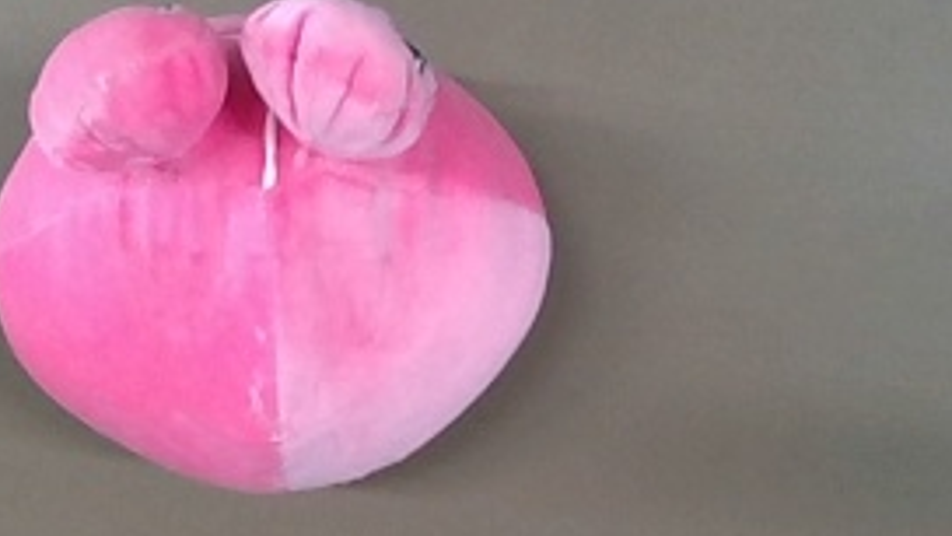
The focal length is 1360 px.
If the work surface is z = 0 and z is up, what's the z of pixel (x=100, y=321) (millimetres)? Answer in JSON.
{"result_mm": 113}
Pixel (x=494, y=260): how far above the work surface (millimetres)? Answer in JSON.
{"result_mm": 90}
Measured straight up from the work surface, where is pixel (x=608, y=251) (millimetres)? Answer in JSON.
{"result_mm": 0}
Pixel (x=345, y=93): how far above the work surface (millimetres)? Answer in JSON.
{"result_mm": 167}
